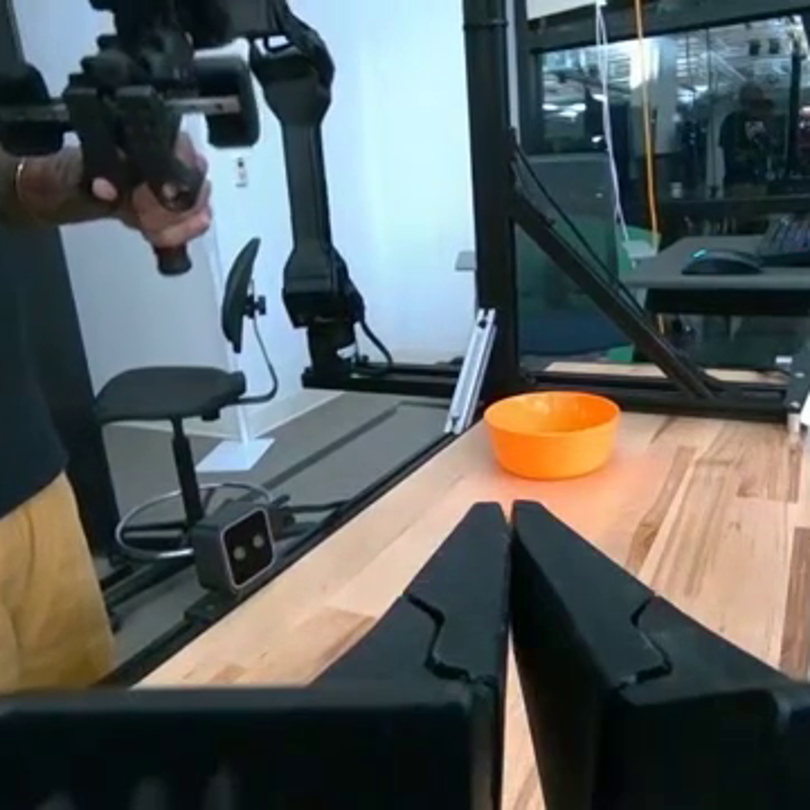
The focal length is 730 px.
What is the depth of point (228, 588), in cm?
46.2
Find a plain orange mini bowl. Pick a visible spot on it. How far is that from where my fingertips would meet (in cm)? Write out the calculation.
Where the fingertips would meet: pixel (515, 531), depth ≈ 10.9 cm
Plain orange mini bowl: pixel (556, 457), depth ≈ 61.4 cm
Forward = object depth − fingertip depth = 61.4 − 10.9 = 50.5 cm
Right of the fingertips ≈ 8.4 cm
Down from the fingertips ≈ 2.4 cm
Straight-line distance = √(forward² + right² + down²) = √(50.5² + 8.4² + 2.4²) = 51.3 cm
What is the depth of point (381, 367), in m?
0.954
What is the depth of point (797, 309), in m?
1.106
